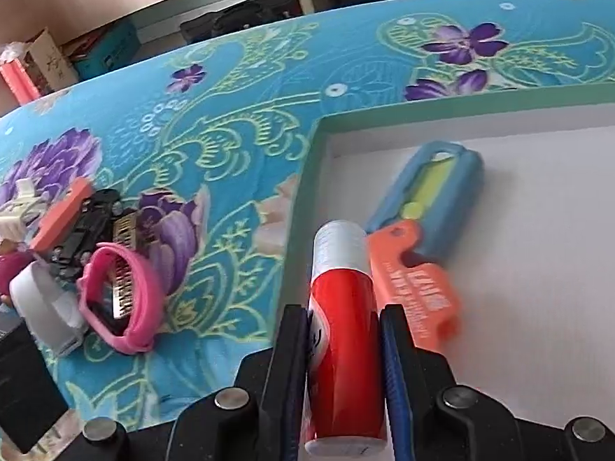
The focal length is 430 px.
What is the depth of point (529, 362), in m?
0.15
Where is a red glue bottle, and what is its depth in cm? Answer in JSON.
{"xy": [345, 369], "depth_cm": 10.0}
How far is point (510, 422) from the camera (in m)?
0.07
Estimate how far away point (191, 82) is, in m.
0.36
